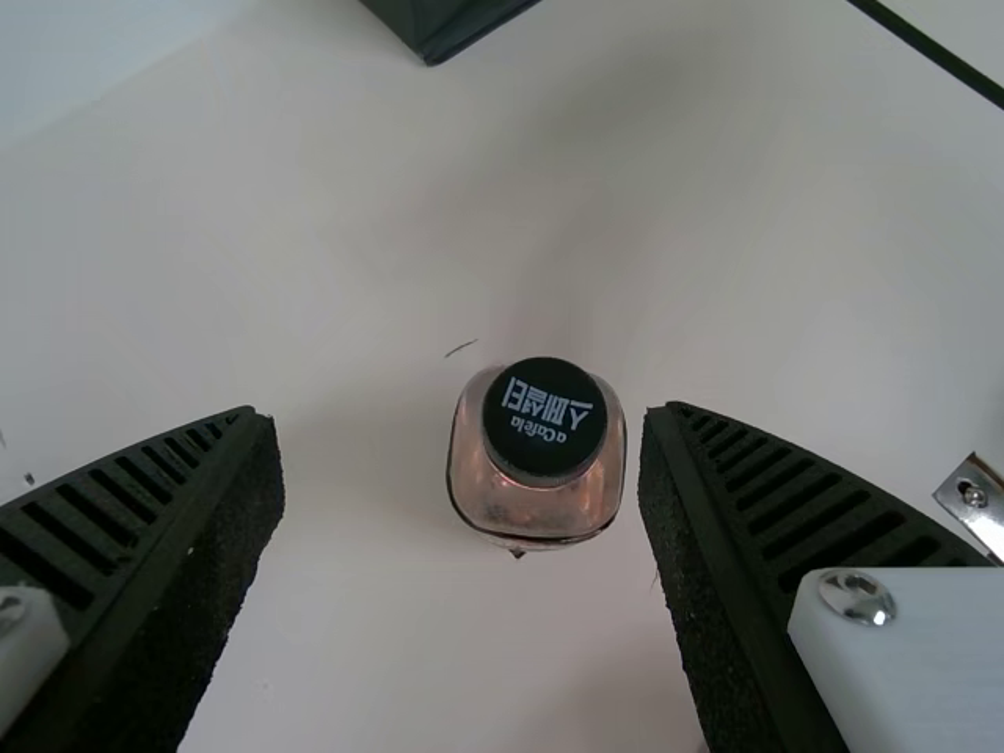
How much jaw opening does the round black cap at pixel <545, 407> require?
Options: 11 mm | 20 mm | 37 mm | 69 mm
37 mm
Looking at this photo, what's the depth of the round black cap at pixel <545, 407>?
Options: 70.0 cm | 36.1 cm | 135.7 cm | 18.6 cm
18.6 cm
